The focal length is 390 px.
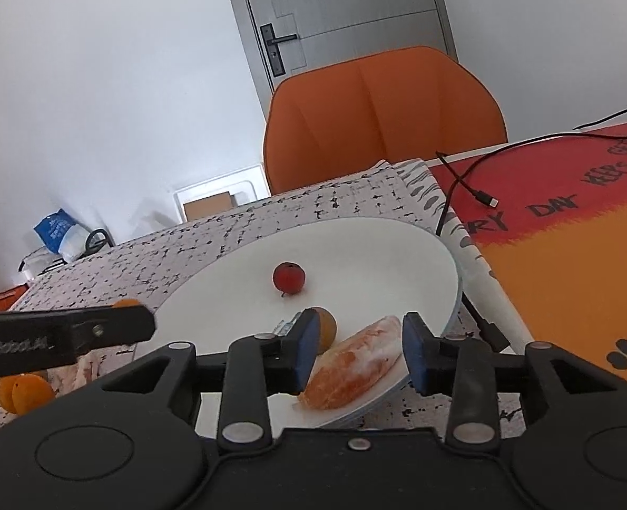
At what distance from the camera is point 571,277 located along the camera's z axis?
22.3 centimetres

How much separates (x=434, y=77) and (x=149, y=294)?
2.170 feet

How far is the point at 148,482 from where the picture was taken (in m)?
0.05

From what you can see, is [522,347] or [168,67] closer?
[522,347]

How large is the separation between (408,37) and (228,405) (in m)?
1.74

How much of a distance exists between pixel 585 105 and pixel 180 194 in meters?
1.67

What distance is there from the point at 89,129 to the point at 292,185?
1532 millimetres

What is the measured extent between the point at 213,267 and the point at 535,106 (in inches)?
43.37

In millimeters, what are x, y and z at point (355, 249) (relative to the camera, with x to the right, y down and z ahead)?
(31, -4, 290)

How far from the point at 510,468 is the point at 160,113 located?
1877 mm

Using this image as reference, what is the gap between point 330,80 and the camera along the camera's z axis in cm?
74.8

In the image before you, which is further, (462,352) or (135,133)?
(135,133)

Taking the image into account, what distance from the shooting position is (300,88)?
737 mm

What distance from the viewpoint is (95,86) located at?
157.0cm

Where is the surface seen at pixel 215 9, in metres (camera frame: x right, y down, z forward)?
(-0.453, -1.035, 1.423)

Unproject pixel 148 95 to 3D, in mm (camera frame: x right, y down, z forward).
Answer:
(-782, -712, 1598)

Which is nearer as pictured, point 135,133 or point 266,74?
point 266,74

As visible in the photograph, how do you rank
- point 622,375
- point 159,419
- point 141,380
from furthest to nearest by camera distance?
point 622,375 → point 141,380 → point 159,419

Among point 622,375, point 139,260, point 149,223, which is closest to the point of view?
point 622,375

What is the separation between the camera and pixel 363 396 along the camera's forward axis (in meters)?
0.18

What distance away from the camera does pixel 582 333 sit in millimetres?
182

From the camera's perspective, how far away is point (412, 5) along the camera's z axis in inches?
54.85

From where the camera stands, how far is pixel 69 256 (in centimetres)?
171.1
